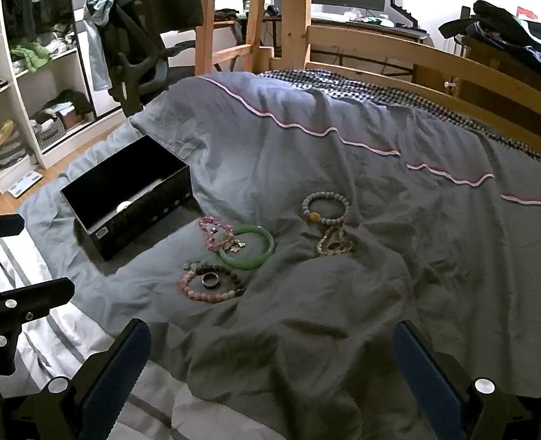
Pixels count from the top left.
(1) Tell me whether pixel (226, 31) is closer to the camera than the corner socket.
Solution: not in view
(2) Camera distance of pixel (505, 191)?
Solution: 397 millimetres
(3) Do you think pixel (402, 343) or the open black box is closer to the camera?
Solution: pixel (402, 343)
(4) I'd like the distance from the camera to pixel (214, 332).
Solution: 242 millimetres
